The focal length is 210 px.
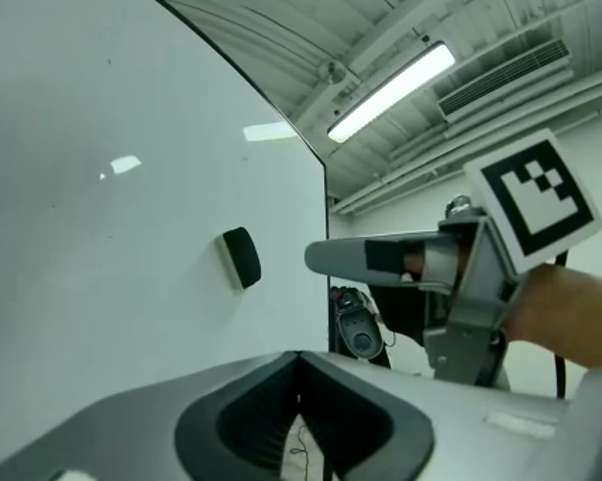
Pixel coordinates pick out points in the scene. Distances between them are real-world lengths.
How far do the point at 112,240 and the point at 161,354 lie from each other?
160 millimetres

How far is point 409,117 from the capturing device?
1.623m

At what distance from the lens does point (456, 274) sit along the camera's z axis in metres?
0.102

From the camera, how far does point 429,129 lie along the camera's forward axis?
5.575 feet

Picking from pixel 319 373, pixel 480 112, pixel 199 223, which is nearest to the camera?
pixel 319 373

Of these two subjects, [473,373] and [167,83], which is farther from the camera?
[167,83]

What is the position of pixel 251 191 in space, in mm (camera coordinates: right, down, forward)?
(-103, -104, 435)

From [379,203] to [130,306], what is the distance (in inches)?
98.73

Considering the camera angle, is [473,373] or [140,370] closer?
[473,373]

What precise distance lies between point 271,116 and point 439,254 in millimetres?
563

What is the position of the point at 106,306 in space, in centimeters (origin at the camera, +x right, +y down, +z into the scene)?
(-22.4, 7.3, 18.7)

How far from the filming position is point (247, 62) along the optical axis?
1247 millimetres

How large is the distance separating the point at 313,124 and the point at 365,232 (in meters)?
1.380

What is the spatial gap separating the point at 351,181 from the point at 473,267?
266.4 cm

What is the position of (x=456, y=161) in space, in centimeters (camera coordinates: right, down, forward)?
(151.5, -79.2, 176.6)

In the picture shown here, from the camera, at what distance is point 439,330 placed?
0.109 metres

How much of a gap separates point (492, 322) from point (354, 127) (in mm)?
1705

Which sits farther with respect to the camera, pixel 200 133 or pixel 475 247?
pixel 200 133

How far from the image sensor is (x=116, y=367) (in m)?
0.179

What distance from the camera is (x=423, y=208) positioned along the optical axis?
2.012 metres

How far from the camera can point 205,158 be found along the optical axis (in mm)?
341

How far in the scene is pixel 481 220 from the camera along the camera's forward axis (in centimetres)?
8.8

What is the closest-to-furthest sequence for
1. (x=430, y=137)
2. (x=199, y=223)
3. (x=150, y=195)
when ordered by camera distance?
1. (x=150, y=195)
2. (x=199, y=223)
3. (x=430, y=137)
